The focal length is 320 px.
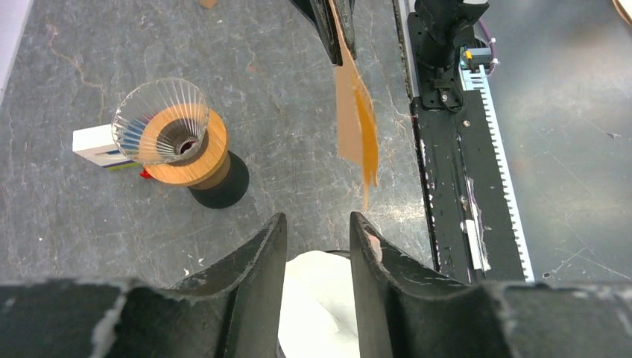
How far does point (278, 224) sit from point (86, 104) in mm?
592

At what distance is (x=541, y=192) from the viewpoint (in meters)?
0.478

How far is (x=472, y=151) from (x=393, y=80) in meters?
0.176

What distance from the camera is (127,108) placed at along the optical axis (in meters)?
0.326

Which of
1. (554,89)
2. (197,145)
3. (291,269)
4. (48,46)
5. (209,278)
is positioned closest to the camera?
(209,278)

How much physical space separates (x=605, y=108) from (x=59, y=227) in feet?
2.885

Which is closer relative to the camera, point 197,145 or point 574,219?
point 197,145

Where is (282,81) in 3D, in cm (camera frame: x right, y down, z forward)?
(-6.7, -16.9, 55.5)

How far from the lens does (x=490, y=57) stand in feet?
1.805

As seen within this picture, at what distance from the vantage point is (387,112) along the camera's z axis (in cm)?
53.0

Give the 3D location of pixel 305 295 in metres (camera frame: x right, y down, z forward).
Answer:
(-0.011, 0.086, 0.239)

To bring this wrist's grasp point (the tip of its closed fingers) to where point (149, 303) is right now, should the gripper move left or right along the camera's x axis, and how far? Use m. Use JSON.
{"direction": "left", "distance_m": 0.017}

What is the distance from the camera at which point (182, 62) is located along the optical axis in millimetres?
574

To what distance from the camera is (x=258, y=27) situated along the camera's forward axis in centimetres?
59.5

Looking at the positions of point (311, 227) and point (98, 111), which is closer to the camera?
point (311, 227)

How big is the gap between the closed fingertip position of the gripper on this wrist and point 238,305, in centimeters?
8.9

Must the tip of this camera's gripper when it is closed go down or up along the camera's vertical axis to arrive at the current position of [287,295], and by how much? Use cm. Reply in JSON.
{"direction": "down", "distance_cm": 6.4}

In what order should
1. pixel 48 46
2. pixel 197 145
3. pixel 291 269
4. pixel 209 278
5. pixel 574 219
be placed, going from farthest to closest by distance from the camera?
pixel 48 46 > pixel 574 219 > pixel 197 145 > pixel 291 269 > pixel 209 278

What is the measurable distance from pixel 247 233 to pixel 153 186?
0.559ft

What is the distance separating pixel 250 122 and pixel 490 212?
397 mm

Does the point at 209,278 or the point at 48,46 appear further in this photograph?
the point at 48,46

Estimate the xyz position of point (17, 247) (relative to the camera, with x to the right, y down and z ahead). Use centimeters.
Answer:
(-45.1, 10.1, 47.5)

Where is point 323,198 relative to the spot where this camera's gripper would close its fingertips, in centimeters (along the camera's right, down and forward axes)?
(0.5, 1.0, 33.8)

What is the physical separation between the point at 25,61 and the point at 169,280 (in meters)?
0.501

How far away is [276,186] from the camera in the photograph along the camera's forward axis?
0.495 meters

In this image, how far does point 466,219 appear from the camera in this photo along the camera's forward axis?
1.540 ft

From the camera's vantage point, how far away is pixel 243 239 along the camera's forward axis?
0.471 m
